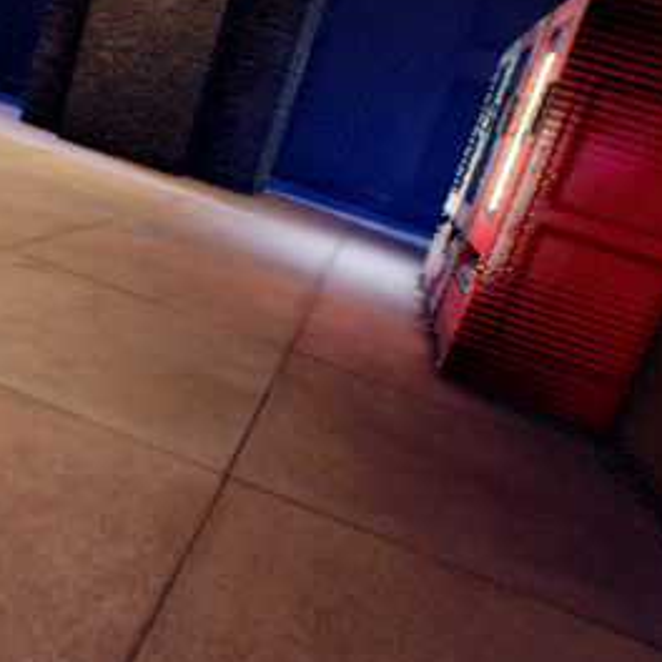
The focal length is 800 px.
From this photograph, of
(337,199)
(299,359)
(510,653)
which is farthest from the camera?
(337,199)

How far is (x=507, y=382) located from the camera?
14.3ft

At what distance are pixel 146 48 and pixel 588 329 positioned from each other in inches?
244

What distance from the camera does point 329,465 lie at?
109 inches

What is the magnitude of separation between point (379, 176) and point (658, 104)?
16281 mm

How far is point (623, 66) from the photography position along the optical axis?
3996mm

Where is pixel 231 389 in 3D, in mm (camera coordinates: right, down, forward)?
(-399, 224, 3099)

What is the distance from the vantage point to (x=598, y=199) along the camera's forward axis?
414 cm

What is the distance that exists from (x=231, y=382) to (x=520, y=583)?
127cm

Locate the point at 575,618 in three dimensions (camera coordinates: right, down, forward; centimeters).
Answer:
(63, 77, 239)

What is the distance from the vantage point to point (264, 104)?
9.01 m

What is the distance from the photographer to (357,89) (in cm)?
1962

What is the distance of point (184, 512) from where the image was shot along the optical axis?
211 cm

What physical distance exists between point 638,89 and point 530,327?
3.97 ft

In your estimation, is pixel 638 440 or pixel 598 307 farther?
pixel 598 307

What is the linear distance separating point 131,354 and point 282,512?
107 cm

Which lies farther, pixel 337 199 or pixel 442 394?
pixel 337 199

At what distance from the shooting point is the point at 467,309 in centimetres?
430

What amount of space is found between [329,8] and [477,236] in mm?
16452

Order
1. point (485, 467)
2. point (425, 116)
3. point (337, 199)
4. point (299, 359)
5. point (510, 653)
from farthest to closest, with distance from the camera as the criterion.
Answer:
point (425, 116) > point (337, 199) > point (299, 359) > point (485, 467) > point (510, 653)

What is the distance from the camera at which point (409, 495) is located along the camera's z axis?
9.08ft

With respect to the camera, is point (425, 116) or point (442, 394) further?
point (425, 116)

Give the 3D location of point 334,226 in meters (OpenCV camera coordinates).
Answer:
(-0.02, -1.17, 9.04)
